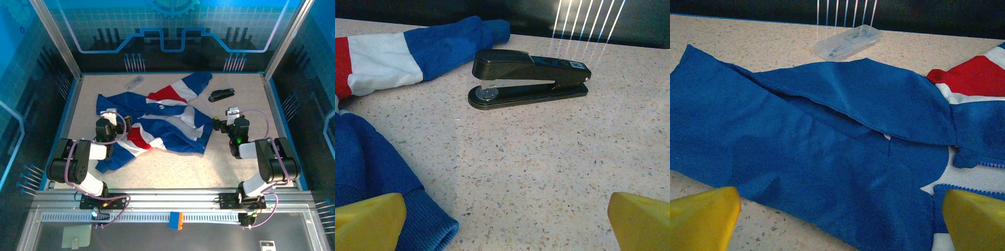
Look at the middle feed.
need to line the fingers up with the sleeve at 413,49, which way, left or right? Pretty sure it's left.
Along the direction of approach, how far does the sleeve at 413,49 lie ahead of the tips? Roughly 0.262 metres.
